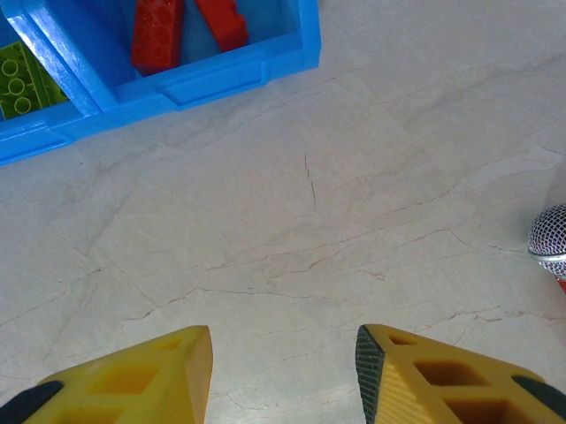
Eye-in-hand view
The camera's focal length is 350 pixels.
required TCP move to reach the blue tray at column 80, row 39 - left by 11.9 centimeters, up by 7.5 centimeters, forward by 15.8 centimeters
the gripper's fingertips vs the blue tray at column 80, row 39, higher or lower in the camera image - lower
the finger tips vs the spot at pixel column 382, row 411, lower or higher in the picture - higher
